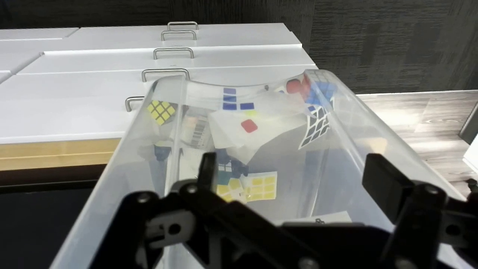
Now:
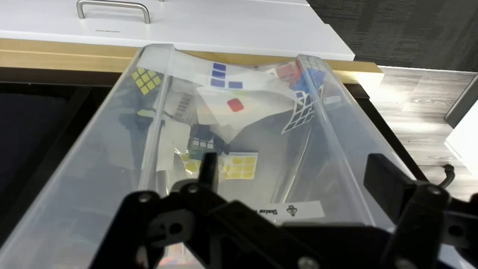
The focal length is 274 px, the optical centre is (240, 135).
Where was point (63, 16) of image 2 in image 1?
[114, 111]
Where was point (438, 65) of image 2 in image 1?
[444, 86]
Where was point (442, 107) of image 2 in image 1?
[455, 125]
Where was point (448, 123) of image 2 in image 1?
[463, 139]
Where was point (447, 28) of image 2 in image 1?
[447, 53]
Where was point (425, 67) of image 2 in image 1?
[432, 89]
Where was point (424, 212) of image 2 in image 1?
on the gripper
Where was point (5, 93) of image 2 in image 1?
[81, 189]
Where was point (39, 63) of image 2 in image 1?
[104, 160]
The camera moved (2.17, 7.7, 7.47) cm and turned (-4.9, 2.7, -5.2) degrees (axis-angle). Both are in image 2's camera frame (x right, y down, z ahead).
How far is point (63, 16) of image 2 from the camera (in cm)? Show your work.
Same point in image 1: (114, 111)
Lens distortion: small
Without the rotation = (114, 111) rotated by (4.9, -2.7, 5.2) degrees = (100, 74)
Shift in y = 74 − 16 = 58 px
Pixels from centre = 74 − 135 = -61 px
Depth = (focal length × move down − pixels from centre × move ahead) ÷ shift = (274 × 7.7 − (-61) × 7.47) ÷ 58 = (2109.8 − (-455.67)) ÷ 58 = 2565.47 ÷ 58 = 44.2 cm
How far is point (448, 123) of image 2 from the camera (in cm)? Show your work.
Same point in image 1: (463, 139)
Lens distortion: small
Without the rotation = (463, 139) rotated by (4.9, -2.7, 5.2) degrees = (442, 135)
Shift in y = 135 − 123 = 12 px
Pixels from centre = 135 − 135 = 0 px
Depth = (focal length × move down − pixels from centre × move ahead) ÷ shift = (274 × 7.7 − 0 × 7.47) ÷ 12 = (2109.8 − 0) ÷ 12 = 2109.8 ÷ 12 = 175.8 cm
